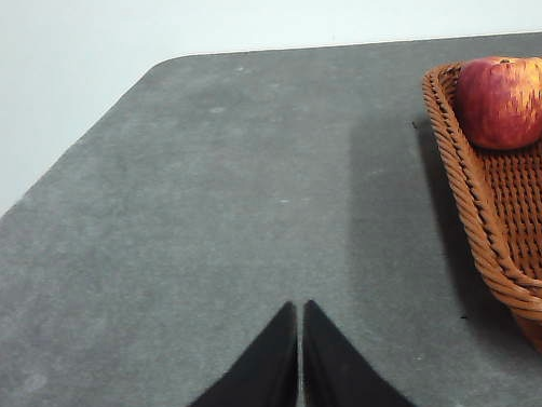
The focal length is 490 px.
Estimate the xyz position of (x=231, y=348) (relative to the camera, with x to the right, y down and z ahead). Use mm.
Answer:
(-21, 78, 267)

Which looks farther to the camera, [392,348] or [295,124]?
[295,124]

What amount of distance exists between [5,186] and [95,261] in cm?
63.8

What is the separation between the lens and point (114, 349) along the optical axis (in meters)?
0.278

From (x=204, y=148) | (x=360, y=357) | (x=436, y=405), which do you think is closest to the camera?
(x=360, y=357)

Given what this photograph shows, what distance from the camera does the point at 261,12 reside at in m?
0.688

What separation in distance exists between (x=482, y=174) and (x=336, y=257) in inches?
5.15

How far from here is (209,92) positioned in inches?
24.33

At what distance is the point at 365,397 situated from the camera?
0.078 meters

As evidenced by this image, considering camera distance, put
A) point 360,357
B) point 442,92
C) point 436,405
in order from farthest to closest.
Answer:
point 442,92, point 436,405, point 360,357

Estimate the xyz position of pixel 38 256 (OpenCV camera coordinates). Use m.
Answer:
(-0.164, 0.037, 0.359)

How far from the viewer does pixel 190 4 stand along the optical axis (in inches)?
27.38

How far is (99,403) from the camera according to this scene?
9.83 inches

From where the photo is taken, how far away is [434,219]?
1.102 feet

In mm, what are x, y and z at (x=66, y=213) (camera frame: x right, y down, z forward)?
(-162, 8, 403)

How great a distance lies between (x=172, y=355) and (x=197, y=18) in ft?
1.832

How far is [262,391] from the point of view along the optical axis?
8.2 centimetres

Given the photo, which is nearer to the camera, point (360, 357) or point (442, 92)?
point (360, 357)

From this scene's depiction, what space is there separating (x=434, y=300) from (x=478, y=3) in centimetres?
53.1

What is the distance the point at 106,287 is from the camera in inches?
12.65

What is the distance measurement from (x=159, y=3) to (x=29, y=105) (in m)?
0.279

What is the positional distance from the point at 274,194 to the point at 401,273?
0.130 m

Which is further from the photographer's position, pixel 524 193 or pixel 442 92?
pixel 442 92
